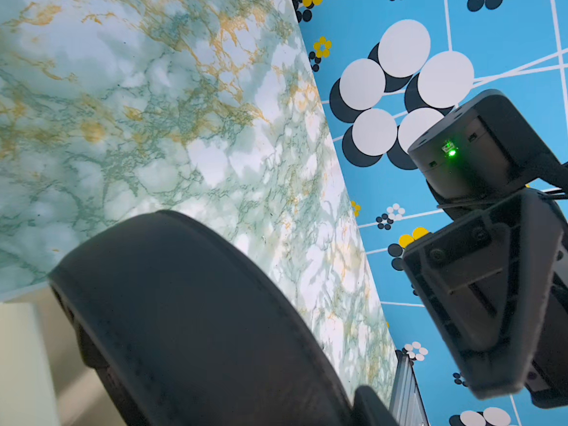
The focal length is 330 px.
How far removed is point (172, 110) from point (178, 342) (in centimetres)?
24.3

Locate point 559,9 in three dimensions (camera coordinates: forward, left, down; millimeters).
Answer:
(443, -355, -246)

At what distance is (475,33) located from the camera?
19.09 inches

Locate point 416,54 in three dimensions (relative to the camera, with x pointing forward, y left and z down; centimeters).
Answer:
(51.9, -20.2, -22.7)

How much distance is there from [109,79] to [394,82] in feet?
1.478

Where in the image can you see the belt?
[200,323]

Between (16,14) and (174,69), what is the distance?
117 millimetres

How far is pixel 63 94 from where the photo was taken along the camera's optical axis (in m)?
0.195

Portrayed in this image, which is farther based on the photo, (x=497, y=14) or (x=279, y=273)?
(x=497, y=14)

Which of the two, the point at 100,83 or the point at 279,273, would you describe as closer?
the point at 100,83

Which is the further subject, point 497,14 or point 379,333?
point 379,333

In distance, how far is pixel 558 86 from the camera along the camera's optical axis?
0.468 meters

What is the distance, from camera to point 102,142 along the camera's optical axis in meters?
0.212

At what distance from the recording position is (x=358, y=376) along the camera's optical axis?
1.657 feet

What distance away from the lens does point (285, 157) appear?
426 millimetres

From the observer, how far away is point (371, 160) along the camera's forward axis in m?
0.595

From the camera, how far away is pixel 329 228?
1.654 ft

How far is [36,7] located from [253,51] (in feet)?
0.811
